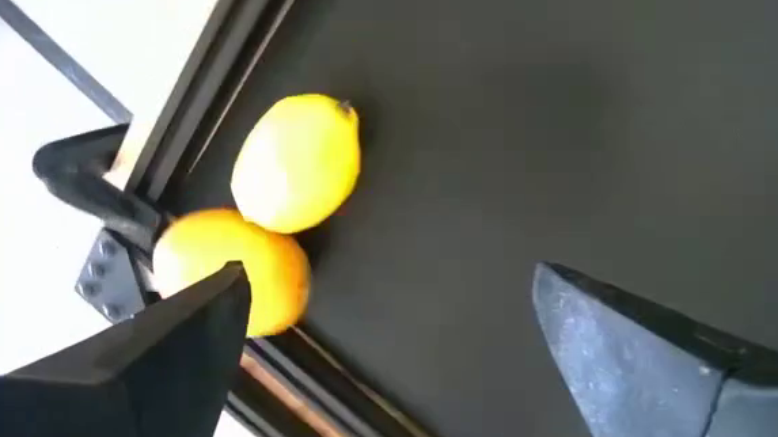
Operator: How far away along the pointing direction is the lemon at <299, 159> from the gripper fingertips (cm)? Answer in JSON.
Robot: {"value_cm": 6.3}
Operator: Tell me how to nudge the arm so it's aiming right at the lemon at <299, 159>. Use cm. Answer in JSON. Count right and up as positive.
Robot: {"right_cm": -3.1, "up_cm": 1.5}
